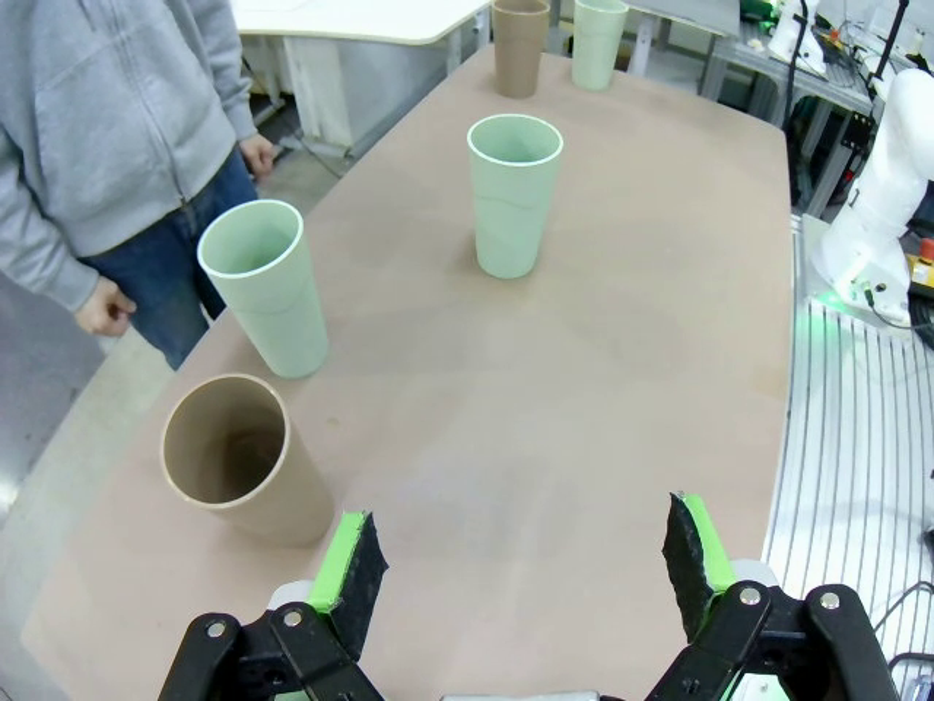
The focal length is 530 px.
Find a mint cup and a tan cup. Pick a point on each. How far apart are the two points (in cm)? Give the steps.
Mint cup: pixel (514, 146), depth ≈ 50.2 cm
Tan cup: pixel (520, 21), depth ≈ 66.8 cm
Difference in the image plane ≈ 28.6 cm
Depth difference = 66.8 − 50.2 = 16.6 cm
Distance = √(difference in the image plane² + depth difference²) = √(28.6² + 16.6²) = 33.1 cm
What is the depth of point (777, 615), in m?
0.082
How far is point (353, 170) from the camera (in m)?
0.688
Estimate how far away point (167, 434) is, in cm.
28.9
